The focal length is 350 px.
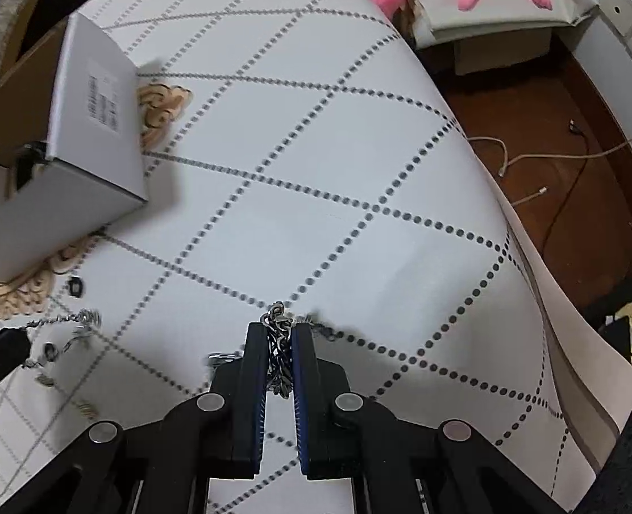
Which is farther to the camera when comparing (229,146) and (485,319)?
(229,146)

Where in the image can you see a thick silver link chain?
(278, 355)

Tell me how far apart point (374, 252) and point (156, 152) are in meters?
0.140

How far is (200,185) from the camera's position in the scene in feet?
0.582

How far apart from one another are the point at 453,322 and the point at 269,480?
114 millimetres

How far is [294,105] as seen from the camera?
6.78 inches

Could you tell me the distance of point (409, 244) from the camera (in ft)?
0.490

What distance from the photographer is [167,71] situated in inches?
7.82

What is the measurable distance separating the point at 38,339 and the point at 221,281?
164 millimetres

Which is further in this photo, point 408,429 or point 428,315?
point 428,315

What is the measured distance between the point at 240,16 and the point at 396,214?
172mm

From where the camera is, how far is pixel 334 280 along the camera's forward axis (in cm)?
15.5

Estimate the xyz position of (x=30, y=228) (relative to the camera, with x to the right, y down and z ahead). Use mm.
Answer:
(-165, -15, 154)

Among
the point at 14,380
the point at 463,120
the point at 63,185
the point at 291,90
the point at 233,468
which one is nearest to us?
the point at 233,468

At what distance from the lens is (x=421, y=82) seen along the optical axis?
15.9 centimetres

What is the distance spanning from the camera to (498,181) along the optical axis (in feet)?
1.846

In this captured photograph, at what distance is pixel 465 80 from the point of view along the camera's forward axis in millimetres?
596

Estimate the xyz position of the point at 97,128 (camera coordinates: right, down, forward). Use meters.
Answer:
(-0.112, -0.067, 0.147)
